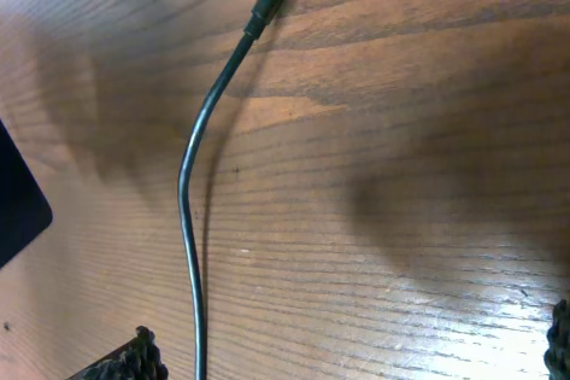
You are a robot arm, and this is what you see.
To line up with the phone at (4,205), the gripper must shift left.
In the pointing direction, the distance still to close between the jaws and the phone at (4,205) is 10.6 cm.
